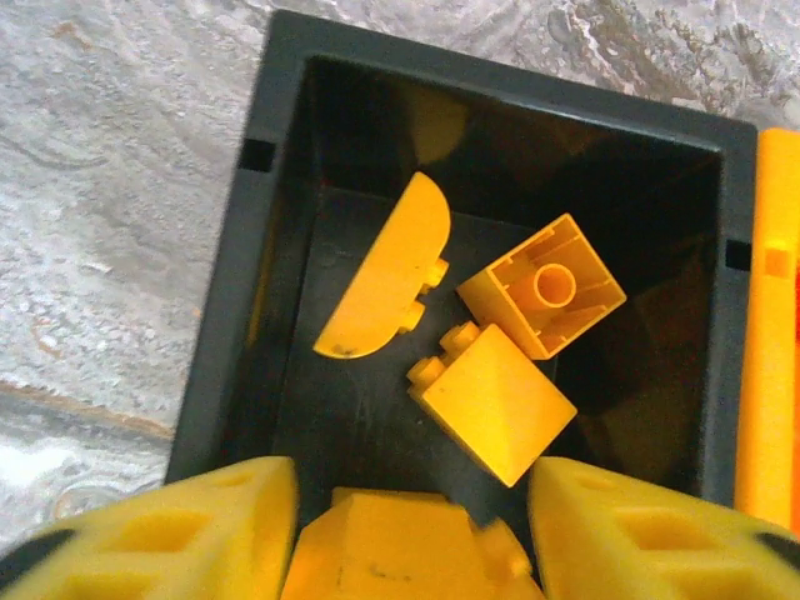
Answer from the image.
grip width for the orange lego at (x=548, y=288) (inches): 1.4
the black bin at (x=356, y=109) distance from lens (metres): 0.124
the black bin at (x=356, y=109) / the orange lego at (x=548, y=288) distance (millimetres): 77
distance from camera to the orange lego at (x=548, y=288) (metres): 0.152
